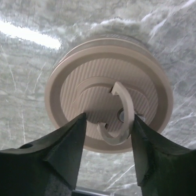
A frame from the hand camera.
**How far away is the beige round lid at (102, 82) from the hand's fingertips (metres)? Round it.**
0.04

